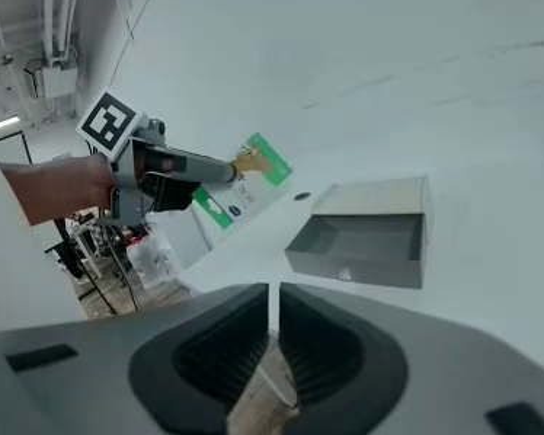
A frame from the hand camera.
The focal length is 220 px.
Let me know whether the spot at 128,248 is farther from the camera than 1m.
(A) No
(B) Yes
B
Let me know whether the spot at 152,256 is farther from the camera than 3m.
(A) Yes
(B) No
B
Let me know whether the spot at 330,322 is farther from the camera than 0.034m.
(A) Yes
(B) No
A
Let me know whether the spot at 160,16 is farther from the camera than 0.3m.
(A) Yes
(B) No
A
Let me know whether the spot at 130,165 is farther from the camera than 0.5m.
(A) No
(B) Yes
A
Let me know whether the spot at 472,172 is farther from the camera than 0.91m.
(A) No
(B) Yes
A
